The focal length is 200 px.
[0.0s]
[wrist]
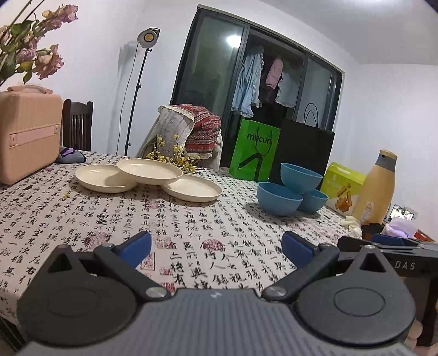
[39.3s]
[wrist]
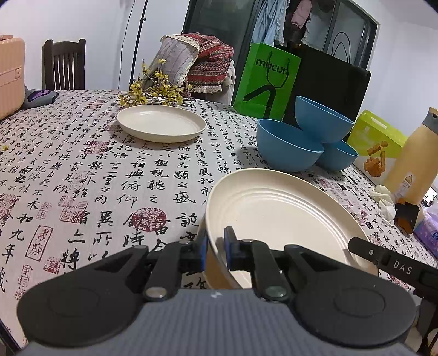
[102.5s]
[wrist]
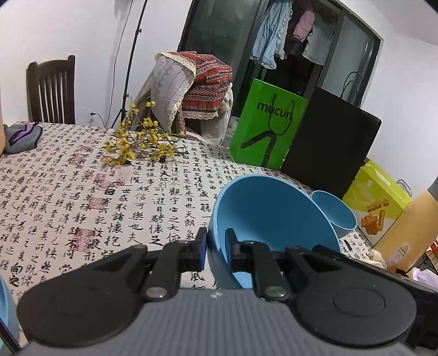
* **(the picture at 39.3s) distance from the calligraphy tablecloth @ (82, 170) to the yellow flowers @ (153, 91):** 1.3 ft.
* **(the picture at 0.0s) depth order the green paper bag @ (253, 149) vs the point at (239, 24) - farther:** The point at (239, 24).
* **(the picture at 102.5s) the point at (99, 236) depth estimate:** 1.0 ft.
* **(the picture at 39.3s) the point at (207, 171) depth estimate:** 1.1 ft.
